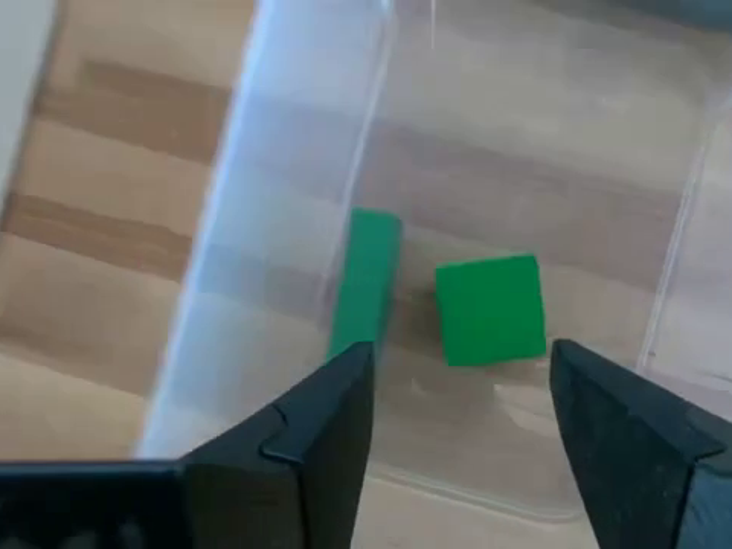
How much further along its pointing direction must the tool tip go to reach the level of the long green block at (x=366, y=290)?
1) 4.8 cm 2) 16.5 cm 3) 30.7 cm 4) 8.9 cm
1)
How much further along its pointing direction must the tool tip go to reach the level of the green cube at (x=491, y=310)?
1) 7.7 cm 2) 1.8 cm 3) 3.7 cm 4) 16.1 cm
3)
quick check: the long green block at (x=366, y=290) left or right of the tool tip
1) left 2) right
1)
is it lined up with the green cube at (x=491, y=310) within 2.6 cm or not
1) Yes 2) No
1)
